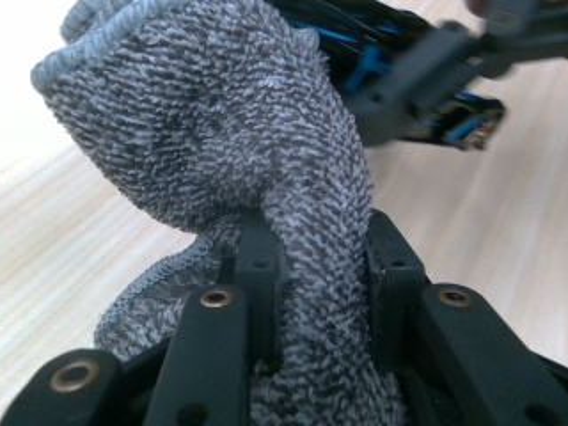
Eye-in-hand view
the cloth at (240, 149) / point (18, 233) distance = 15.7 centimetres
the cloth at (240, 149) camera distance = 9.2 centimetres
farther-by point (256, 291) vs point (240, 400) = 2.6 centimetres
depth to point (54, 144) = 21.5 centimetres
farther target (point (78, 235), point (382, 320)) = Point (78, 235)
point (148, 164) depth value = 9.4 centimetres
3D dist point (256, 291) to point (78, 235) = 15.3 centimetres
